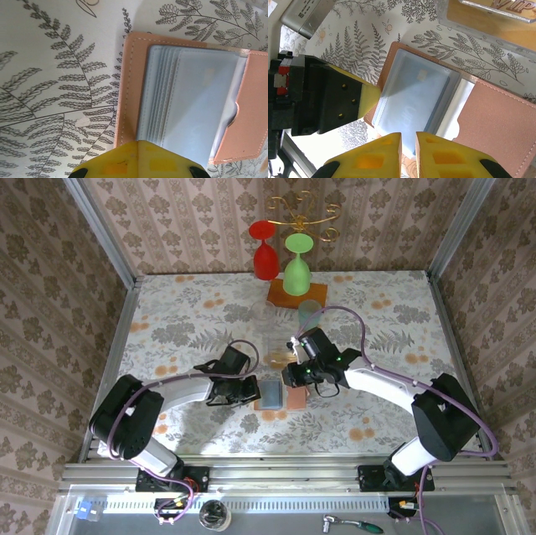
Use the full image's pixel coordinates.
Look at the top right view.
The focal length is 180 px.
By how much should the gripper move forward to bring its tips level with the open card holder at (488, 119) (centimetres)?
4.6
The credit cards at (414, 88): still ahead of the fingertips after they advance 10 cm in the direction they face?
no
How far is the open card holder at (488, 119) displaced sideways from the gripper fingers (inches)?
2.6 right
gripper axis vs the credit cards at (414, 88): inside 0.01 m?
no
